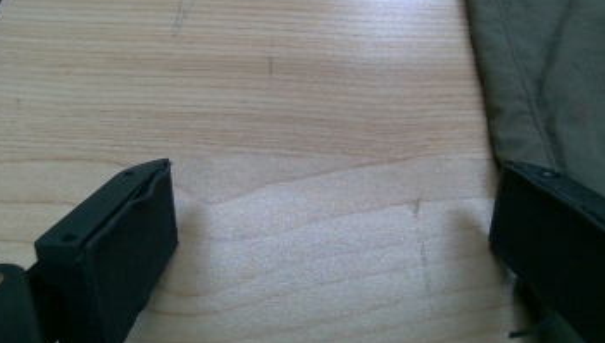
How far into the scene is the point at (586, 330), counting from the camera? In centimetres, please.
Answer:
6.7 centimetres
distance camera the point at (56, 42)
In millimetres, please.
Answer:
131 millimetres
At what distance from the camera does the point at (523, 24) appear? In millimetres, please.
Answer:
132 millimetres
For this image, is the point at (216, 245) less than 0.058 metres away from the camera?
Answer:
no
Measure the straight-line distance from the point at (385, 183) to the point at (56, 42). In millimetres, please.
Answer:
125 millimetres
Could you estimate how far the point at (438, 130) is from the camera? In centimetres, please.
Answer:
11.7 centimetres
